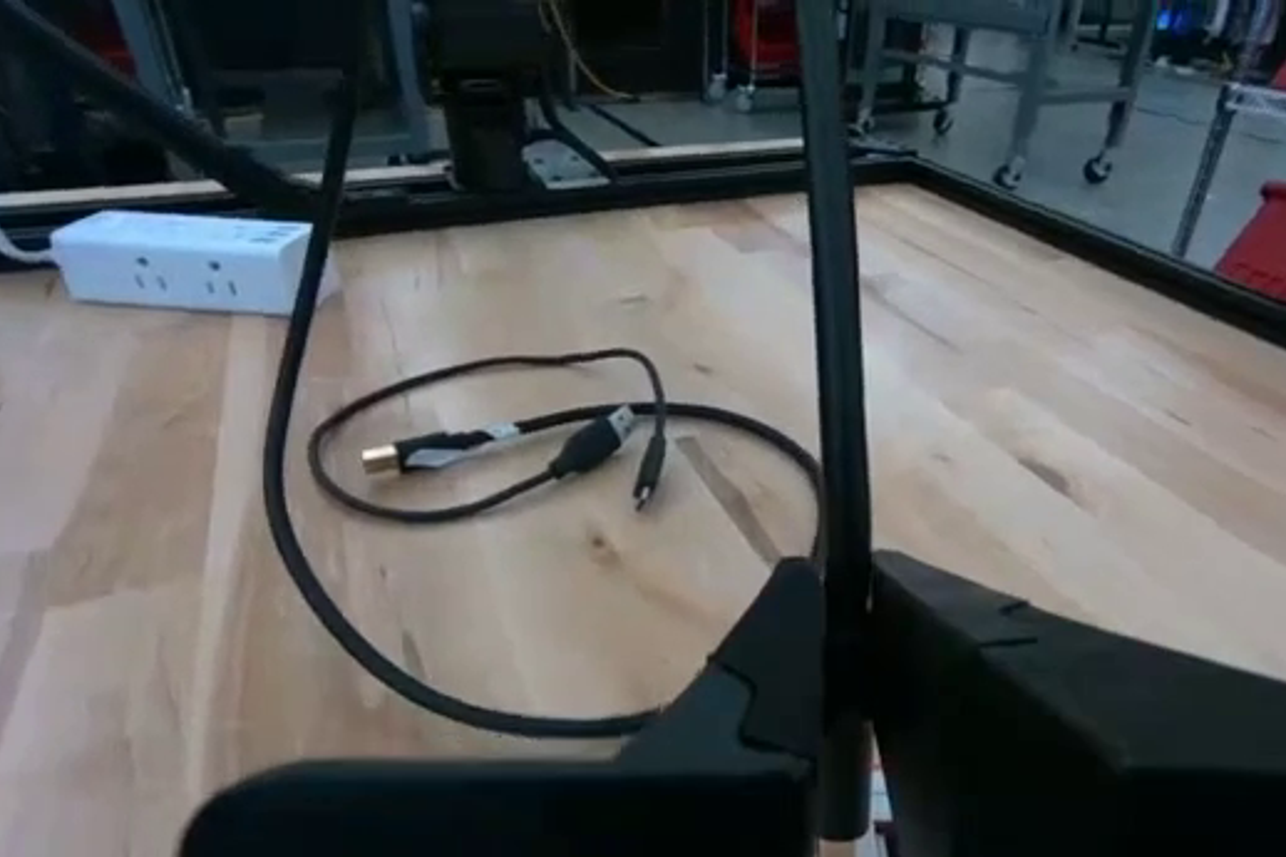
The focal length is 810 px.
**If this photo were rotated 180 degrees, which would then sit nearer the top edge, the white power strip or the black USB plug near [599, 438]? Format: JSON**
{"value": "the black USB plug"}

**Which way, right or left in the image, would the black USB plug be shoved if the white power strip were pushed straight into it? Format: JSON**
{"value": "right"}

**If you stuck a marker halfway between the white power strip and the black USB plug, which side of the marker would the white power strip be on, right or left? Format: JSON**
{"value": "left"}

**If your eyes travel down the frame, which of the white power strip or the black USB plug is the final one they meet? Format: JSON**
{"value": "the black USB plug"}

